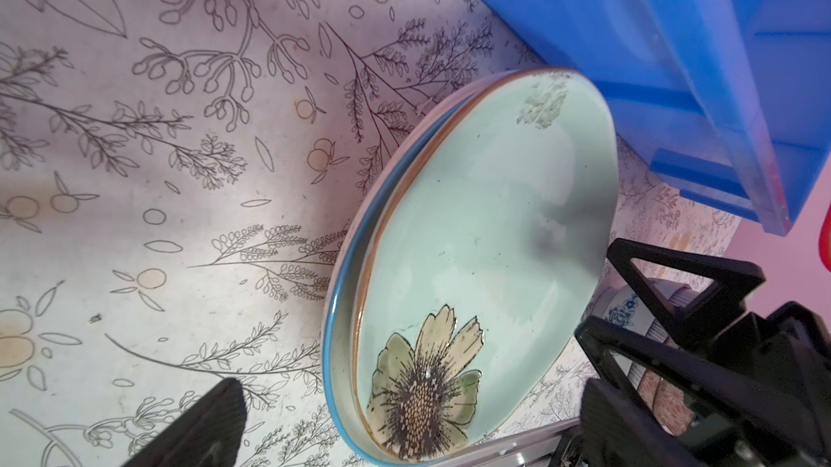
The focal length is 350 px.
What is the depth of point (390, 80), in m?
0.157
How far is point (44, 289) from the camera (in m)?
0.112
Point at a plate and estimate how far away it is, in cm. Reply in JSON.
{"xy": [483, 263], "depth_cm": 18.7}
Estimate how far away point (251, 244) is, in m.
0.145
